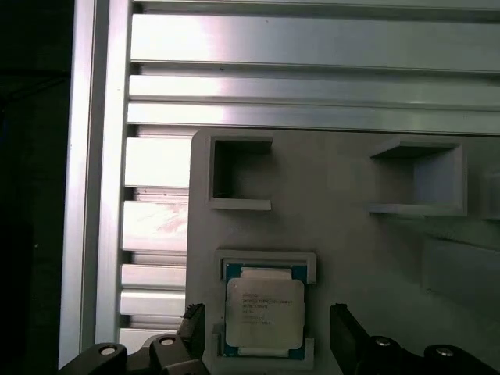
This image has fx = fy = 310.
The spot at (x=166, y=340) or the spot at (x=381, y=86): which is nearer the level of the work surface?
The spot at (x=381, y=86).
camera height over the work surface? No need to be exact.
19 cm.
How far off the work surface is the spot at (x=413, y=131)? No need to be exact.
0 cm.
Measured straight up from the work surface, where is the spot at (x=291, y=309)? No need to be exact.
2 cm.
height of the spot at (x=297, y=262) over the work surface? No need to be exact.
2 cm.
